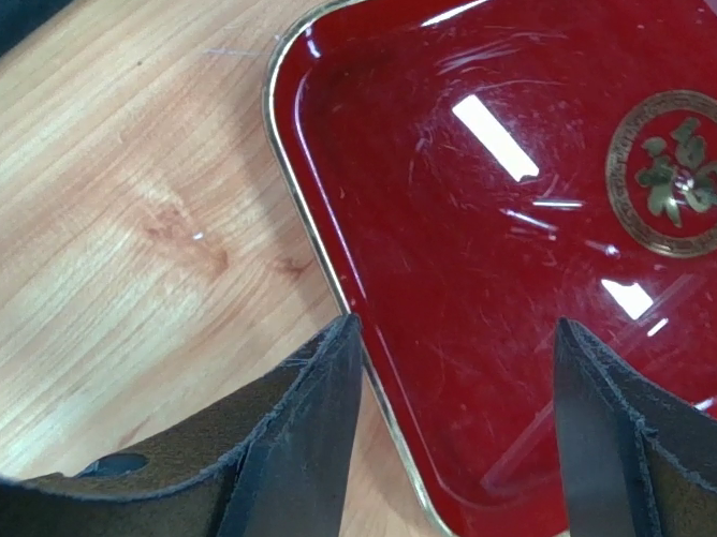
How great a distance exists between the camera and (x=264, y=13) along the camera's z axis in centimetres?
20.5

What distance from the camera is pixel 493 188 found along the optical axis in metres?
0.212

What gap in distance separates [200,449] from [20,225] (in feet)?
0.473

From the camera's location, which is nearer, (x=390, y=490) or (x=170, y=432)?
(x=170, y=432)

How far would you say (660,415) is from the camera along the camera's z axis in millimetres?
88

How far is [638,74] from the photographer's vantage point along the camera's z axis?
21.4cm

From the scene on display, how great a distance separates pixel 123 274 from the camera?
0.206 meters

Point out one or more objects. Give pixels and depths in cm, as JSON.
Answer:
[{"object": "red lacquer tray", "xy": [441, 165], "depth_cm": 21.0}]

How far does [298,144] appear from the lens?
0.205 m

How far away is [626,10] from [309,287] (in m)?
0.134

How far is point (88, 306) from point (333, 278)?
0.221ft

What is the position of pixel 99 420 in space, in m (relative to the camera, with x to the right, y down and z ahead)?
(-0.071, 0.042, 0.208)

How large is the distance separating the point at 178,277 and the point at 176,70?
58 millimetres

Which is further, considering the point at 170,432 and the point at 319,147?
the point at 319,147

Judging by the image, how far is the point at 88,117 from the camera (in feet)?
0.664

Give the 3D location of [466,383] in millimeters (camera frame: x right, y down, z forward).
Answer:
(34, 36, 215)

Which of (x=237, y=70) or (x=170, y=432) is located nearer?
(x=170, y=432)

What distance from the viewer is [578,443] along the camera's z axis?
0.111m
